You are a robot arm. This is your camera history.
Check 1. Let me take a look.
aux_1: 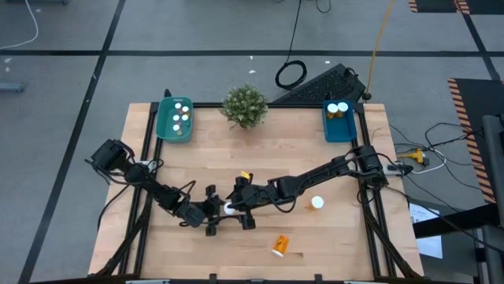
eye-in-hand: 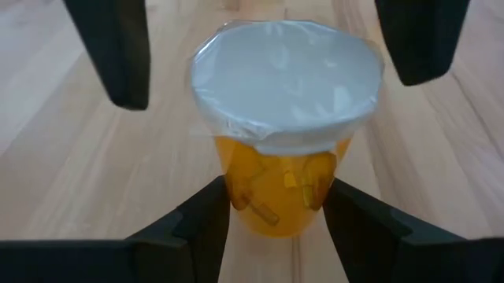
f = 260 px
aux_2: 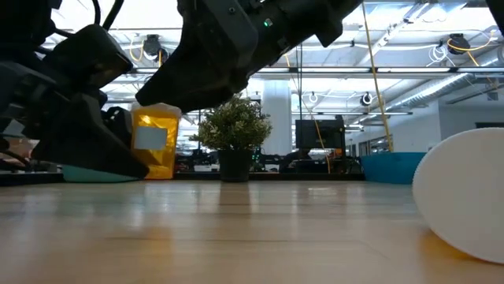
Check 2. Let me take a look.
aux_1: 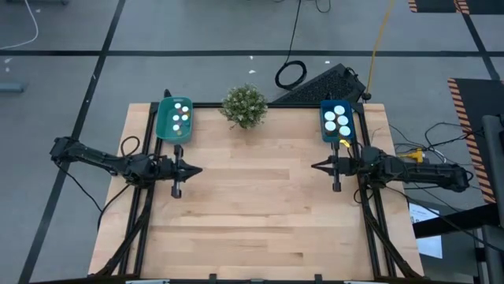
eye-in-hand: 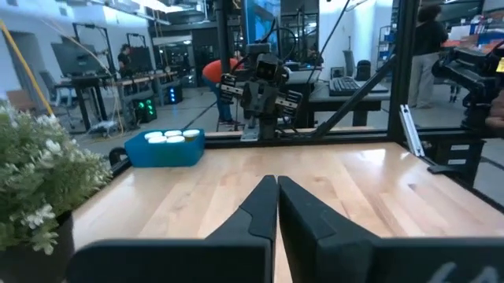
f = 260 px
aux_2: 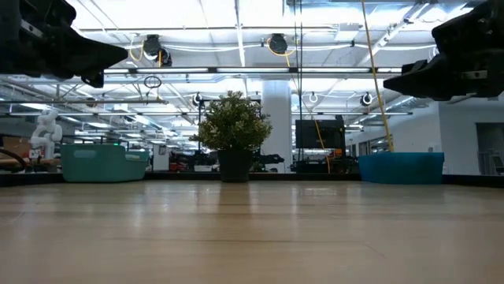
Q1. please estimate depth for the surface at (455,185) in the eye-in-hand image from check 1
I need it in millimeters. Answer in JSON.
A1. {"estimate_mm": 138}

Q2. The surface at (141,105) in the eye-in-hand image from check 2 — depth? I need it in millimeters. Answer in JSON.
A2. {"estimate_mm": 4057}

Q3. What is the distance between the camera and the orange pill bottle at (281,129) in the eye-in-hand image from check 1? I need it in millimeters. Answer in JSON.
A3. {"estimate_mm": 50}

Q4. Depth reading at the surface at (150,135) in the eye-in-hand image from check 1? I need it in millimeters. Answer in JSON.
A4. {"estimate_mm": 173}

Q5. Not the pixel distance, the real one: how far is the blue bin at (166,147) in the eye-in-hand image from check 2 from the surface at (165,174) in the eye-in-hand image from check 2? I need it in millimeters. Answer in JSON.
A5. {"estimate_mm": 69}

